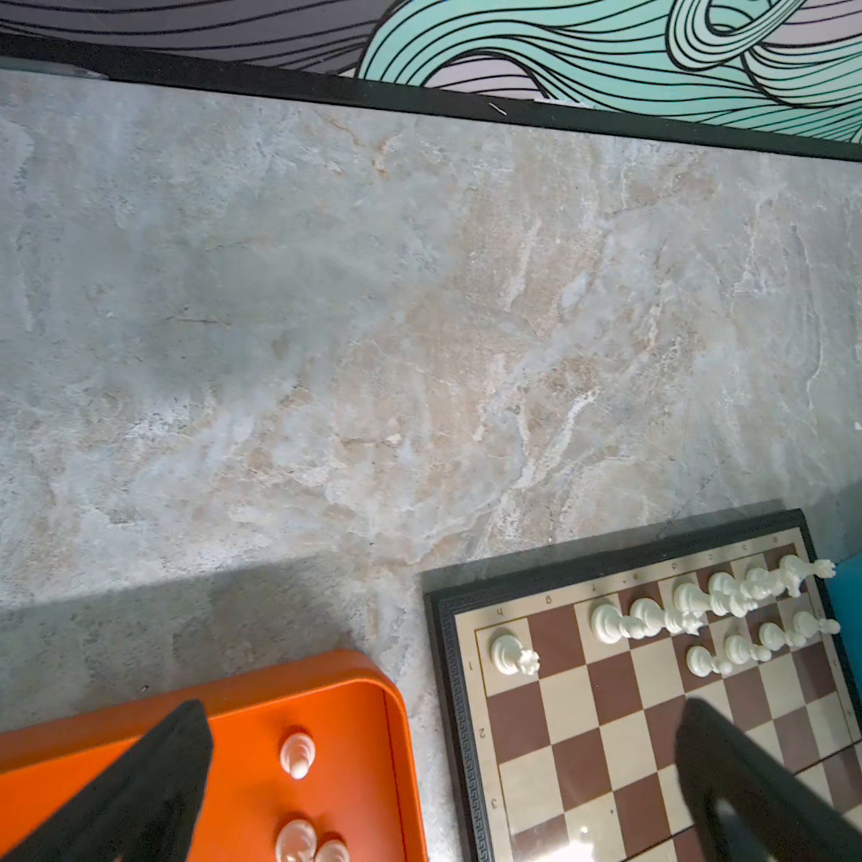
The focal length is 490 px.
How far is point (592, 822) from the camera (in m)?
0.255
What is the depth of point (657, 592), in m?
0.298
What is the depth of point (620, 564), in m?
0.295
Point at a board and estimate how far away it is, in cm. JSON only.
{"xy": [560, 746], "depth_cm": 25.8}
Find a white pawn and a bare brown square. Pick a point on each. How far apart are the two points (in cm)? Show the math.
White pawn: at (512, 659), depth ≈ 24.6 cm
Bare brown square: at (517, 707), depth ≈ 25.5 cm
Gap across the image ≈ 2.8 cm
Depth gap = 25.5 − 24.6 = 0.9 cm
Straight-line distance = √(gap across the image² + depth gap²) = √(2.8² + 0.9²) = 2.9 cm
